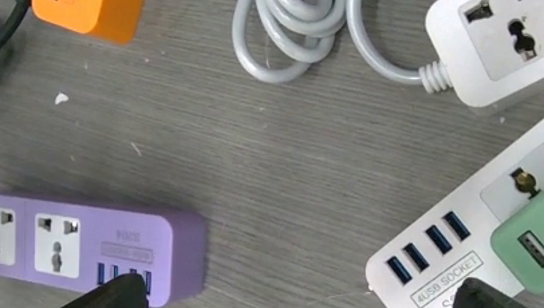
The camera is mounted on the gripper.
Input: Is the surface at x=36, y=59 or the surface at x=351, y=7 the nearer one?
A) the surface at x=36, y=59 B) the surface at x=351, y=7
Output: B)
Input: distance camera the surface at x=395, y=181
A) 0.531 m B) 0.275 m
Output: B)
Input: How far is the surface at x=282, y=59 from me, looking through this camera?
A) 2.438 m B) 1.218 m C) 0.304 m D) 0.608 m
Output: C)
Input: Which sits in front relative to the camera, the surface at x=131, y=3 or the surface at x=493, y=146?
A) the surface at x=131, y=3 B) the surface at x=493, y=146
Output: B)
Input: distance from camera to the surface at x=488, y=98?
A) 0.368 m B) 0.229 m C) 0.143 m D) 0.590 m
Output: B)
